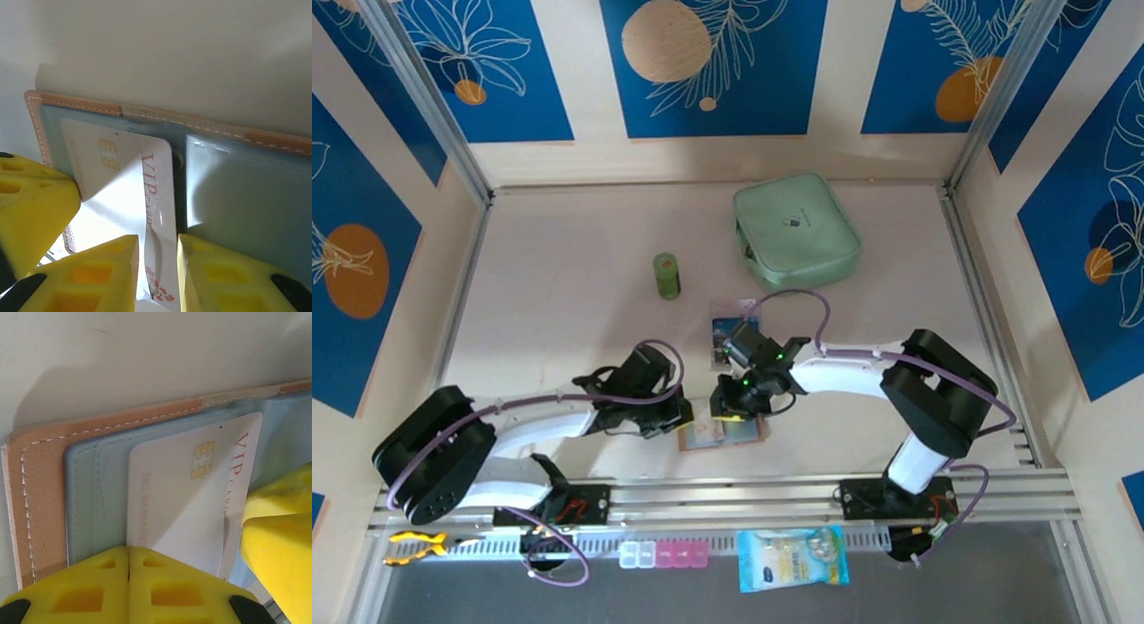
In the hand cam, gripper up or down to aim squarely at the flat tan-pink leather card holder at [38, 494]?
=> Up.
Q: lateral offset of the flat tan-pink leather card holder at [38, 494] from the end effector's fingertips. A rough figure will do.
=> 20 mm left.
